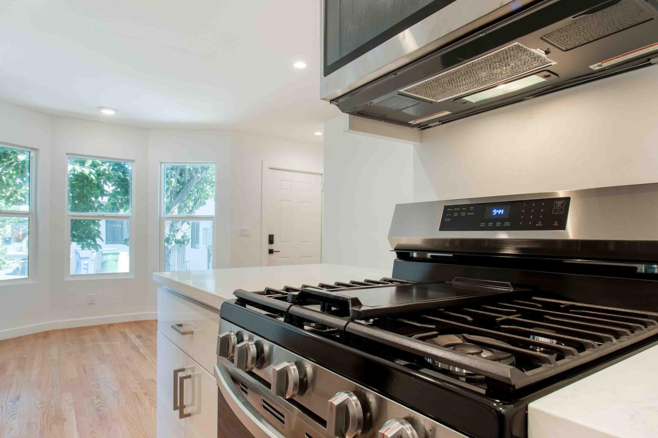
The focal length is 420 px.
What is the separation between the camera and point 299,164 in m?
6.29

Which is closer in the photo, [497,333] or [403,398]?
[403,398]

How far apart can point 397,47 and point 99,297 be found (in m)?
5.41

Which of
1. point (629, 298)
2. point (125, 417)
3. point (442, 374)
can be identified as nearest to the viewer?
point (442, 374)

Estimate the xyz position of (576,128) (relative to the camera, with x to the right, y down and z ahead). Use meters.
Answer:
(0.64, -0.23, 1.06)

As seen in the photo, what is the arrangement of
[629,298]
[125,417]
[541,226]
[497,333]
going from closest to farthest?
[497,333] → [629,298] → [541,226] → [125,417]

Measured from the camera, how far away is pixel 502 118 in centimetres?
124

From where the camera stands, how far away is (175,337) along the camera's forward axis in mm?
1566

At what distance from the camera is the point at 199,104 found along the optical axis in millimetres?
4635

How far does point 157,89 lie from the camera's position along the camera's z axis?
417 centimetres

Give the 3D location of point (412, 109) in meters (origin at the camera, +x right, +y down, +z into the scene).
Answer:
(0.26, -0.34, 1.29)

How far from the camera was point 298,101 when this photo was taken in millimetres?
4469

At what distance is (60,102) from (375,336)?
16.8 feet

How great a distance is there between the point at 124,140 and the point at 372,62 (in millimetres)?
5187

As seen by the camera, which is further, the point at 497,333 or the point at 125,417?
the point at 125,417

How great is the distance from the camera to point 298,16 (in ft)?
9.05

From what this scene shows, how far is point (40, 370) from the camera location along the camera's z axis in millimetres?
3596

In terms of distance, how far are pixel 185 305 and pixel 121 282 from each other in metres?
4.54

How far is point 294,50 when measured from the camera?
10.7 ft

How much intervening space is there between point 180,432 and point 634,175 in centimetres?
160

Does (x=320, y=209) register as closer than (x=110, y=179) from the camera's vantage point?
No

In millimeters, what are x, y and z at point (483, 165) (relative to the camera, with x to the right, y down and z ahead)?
(487, -169, 1299)

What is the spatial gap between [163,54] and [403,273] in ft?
9.64
